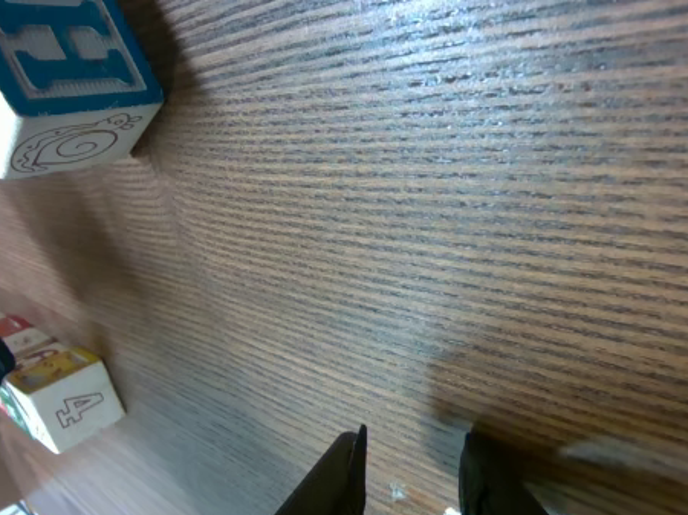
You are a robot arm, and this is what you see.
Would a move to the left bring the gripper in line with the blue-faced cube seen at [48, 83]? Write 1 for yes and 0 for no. 1
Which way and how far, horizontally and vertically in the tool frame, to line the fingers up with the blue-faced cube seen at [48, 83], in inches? It's 2.8in to the left and 2.6in up in the gripper's frame.
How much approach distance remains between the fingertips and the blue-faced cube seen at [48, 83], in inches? That'd be 1.1in.
